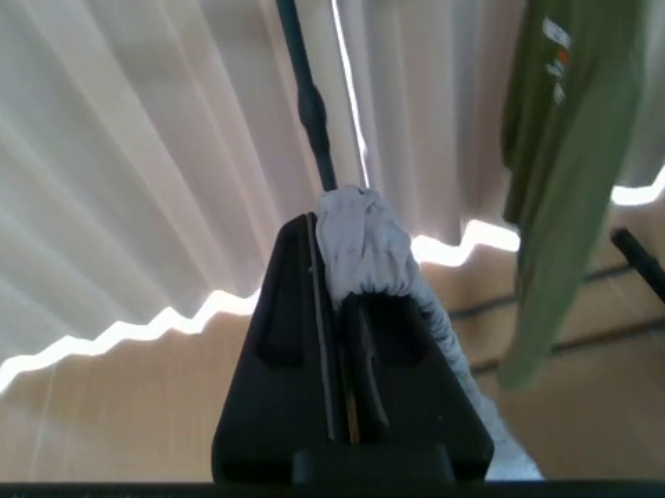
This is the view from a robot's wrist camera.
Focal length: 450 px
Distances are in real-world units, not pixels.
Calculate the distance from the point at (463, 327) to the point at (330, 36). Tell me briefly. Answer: 780mm
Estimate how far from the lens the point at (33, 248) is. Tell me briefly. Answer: About 961mm.
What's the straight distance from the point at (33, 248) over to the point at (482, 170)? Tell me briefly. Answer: About 1041mm apart.
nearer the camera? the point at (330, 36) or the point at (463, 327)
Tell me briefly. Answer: Should be the point at (330, 36).
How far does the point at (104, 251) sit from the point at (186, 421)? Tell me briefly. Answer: It comes to 505mm.
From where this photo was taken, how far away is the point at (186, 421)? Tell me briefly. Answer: About 1169mm.
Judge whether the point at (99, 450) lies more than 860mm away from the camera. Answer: Yes
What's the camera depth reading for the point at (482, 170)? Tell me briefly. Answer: Close to 1067mm.
